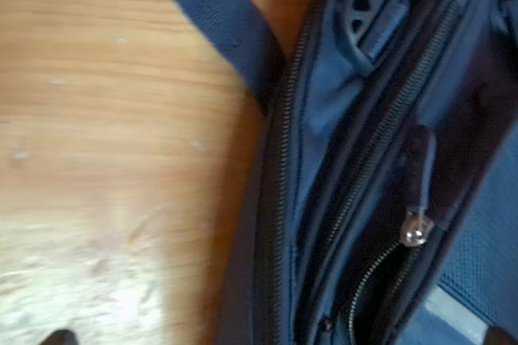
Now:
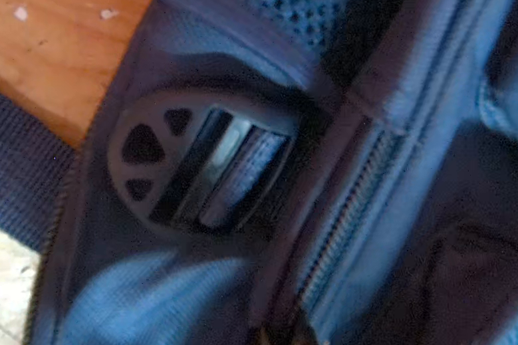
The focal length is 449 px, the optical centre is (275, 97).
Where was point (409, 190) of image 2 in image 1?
[466, 53]
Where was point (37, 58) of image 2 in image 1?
out of view
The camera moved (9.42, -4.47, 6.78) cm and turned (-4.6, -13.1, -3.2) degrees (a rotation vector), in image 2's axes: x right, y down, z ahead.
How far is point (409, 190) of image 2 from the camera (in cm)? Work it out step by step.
Same point in image 1: (466, 53)
Lens distortion: small, but non-square pixels can throw off triangulation
Depth ≈ 9.7 cm
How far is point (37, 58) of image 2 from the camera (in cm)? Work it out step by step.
Same point in image 1: out of view, so can't triangulate
Depth ≈ 10.7 cm
